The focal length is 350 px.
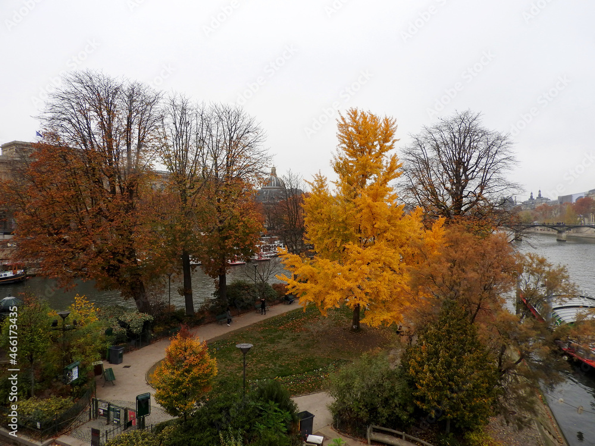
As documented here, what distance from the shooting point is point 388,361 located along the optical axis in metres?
12.2

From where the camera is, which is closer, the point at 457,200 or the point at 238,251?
the point at 238,251

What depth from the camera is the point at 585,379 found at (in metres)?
19.7

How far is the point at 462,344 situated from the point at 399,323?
5767mm

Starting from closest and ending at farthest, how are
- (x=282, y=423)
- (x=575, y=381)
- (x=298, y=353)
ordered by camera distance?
1. (x=282, y=423)
2. (x=298, y=353)
3. (x=575, y=381)

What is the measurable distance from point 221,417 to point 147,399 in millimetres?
2690

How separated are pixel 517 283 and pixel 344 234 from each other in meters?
7.30

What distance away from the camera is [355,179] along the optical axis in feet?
54.9

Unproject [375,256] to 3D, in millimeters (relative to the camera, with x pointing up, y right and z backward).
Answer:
(-1440, 3326, -14875)

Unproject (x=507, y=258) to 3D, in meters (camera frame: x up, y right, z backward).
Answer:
(-1.29, 7.65, -12.66)

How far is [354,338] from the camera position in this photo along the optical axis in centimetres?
1819

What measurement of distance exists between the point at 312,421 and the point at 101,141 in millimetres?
17510

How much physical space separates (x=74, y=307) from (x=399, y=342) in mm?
13436

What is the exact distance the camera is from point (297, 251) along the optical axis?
35.9 m

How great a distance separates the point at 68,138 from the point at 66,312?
1011 cm

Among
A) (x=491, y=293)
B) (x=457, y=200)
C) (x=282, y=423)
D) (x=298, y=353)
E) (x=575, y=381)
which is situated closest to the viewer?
(x=282, y=423)

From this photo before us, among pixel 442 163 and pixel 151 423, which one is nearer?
pixel 151 423

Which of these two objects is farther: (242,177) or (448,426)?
(242,177)

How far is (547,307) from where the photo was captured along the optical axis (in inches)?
461

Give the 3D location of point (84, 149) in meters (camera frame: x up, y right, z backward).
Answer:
(3.96, -11.49, -18.70)

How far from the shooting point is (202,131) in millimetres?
23516

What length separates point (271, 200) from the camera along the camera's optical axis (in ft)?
230

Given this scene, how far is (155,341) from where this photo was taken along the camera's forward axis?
1827 cm
